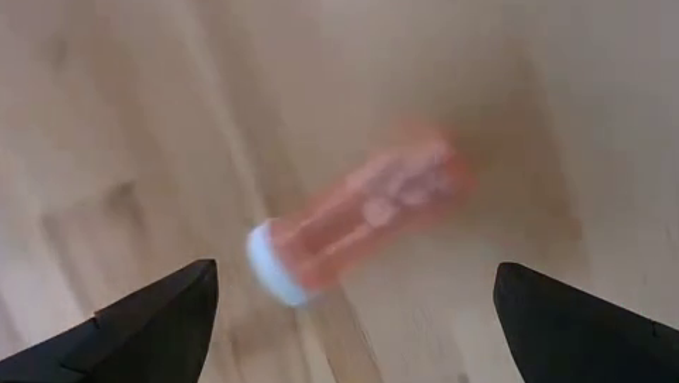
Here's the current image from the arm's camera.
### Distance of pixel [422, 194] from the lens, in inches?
~5.9 inches

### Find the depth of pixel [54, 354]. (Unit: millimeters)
~60 millimeters

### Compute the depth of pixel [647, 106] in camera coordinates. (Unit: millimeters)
~142 millimeters

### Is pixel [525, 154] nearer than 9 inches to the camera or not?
yes

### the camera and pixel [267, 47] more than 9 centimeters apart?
yes

